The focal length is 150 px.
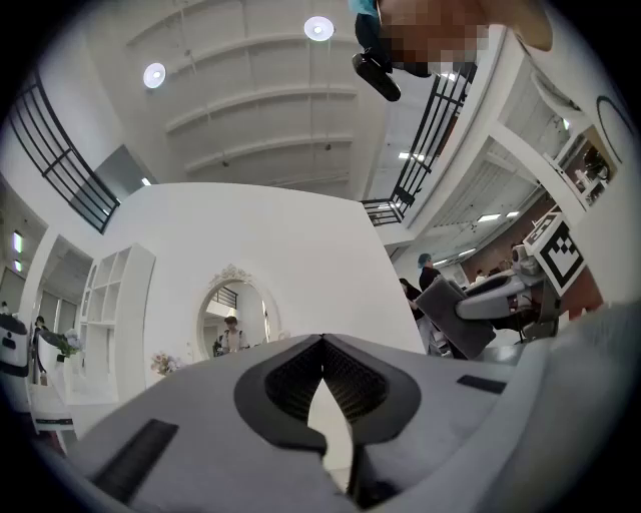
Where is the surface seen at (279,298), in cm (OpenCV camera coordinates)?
(-23.1, 23.5, 82.4)

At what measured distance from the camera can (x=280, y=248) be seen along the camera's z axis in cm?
98.7

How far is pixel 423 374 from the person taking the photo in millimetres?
48

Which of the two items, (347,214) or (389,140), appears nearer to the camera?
(347,214)

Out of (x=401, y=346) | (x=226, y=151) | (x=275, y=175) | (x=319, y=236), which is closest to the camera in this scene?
(x=401, y=346)

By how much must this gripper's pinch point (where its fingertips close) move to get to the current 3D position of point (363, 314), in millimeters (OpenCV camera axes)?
(230, 270, 693)

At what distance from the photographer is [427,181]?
7.189 ft

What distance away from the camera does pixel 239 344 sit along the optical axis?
73.2cm

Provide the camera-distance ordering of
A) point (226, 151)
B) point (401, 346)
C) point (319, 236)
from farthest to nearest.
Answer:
point (226, 151), point (319, 236), point (401, 346)

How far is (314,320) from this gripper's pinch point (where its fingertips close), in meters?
0.725

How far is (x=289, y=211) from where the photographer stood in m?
1.168

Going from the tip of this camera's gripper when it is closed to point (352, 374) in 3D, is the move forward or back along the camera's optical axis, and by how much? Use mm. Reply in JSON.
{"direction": "back", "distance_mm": 39}

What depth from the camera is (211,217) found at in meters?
1.133

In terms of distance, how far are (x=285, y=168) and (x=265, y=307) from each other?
15.896ft

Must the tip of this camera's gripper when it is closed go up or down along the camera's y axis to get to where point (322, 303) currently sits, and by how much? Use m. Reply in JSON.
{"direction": "down", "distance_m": 0.206}

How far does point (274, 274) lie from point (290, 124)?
4493 millimetres

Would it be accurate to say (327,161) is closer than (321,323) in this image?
No

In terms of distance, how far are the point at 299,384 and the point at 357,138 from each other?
5.555 metres

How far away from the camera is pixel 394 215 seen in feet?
11.626

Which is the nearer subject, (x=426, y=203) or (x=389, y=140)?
(x=426, y=203)

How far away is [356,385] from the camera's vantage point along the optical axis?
0.068 meters

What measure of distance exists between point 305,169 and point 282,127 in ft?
5.015

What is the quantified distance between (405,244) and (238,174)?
521.1 centimetres

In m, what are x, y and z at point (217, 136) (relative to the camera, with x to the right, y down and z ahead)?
(-2.783, -3.255, 2.962)

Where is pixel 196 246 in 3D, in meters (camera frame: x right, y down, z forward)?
(-0.968, -0.077, 0.987)

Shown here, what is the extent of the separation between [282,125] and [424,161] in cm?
363.7

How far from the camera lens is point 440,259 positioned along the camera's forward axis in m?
4.670
